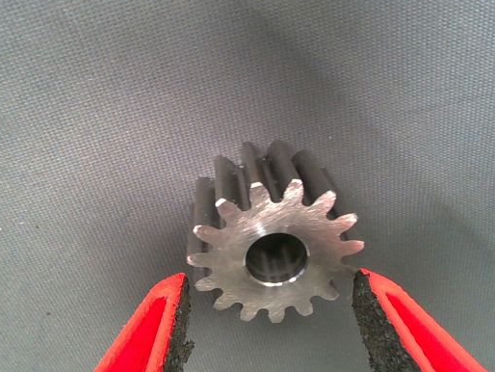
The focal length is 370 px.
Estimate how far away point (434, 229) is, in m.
0.117
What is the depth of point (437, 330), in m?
0.070
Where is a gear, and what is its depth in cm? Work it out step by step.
Pixel: (273, 262)
Opposite edges: (214, 162), (311, 303)
Span in pixels = sqrt((311 - 214)**2 + (303 - 162)**2) = 171 px
Actual span ~ 4.4 cm
Depth = focal length * actual span / span in pixels = 370 * 4.4 / 171 = 9.5 cm
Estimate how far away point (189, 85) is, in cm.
9.0
